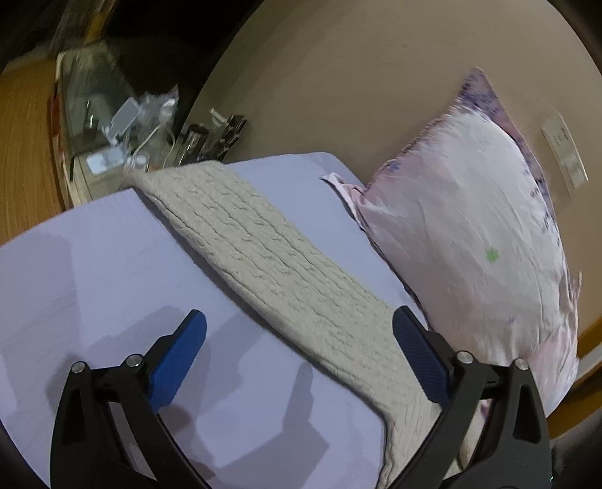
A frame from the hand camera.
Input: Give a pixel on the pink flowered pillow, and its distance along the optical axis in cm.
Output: <478, 233>, 24.4 centimetres
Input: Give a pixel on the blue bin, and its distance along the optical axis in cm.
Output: Blue bin not found
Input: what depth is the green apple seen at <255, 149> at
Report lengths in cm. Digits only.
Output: Not found
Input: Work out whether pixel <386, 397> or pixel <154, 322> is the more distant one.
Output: pixel <386, 397>
